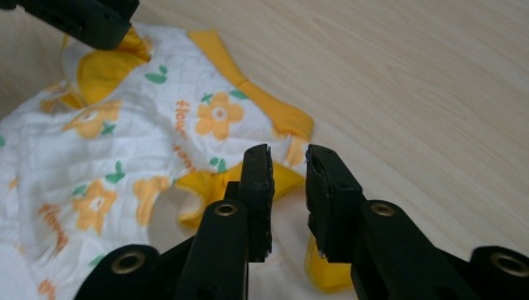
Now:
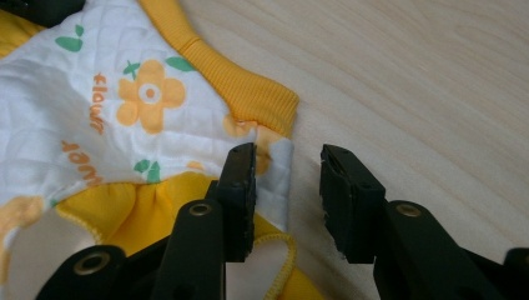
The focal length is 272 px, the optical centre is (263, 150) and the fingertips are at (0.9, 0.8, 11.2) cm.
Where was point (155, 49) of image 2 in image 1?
[221, 85]
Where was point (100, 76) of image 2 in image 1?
[183, 102]
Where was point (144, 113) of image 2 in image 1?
[215, 126]
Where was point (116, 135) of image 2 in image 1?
[195, 141]
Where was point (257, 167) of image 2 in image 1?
[274, 167]
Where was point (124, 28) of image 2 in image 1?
[199, 71]
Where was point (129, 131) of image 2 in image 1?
[204, 139]
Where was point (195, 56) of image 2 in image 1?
[246, 90]
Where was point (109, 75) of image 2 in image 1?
[191, 102]
